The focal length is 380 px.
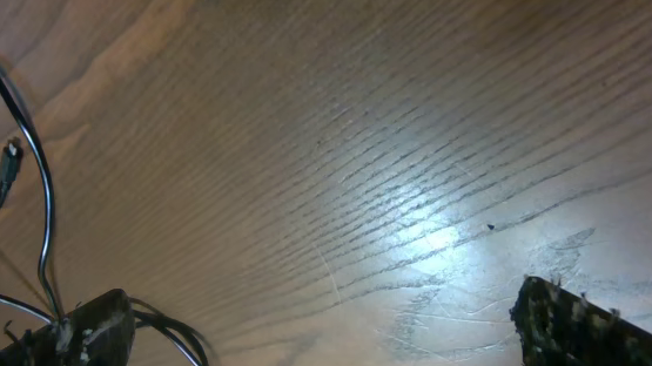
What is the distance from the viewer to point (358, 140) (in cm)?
17.7

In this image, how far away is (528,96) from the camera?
15.4 centimetres

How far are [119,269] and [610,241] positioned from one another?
0.923ft

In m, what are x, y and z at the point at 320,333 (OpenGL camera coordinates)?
(-0.004, -0.094, -0.237)

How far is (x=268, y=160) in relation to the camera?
0.631 feet

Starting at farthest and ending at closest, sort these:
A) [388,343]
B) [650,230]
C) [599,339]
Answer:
[388,343]
[650,230]
[599,339]

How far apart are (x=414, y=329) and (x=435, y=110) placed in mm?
126

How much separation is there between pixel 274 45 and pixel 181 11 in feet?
0.150

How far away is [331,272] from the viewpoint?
21.4cm

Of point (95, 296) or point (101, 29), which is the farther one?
point (95, 296)

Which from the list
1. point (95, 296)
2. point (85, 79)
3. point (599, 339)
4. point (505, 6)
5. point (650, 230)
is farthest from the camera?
point (95, 296)

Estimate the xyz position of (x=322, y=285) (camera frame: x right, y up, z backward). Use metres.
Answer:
(-0.002, -0.059, -0.219)

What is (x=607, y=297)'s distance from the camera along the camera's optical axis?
0.183 m

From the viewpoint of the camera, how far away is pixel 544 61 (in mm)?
147

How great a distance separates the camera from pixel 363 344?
9.14 inches

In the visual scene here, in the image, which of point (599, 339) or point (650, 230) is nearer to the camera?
point (599, 339)

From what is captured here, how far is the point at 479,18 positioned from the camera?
0.146 m

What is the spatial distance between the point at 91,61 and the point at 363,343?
0.718 ft

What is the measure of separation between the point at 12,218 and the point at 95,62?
0.150 meters

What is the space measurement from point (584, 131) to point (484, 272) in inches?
3.12

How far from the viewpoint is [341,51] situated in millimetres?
162

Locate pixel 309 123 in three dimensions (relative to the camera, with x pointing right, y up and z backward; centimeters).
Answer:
(-0.8, 2.8, -17.9)

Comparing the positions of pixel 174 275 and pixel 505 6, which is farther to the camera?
pixel 174 275
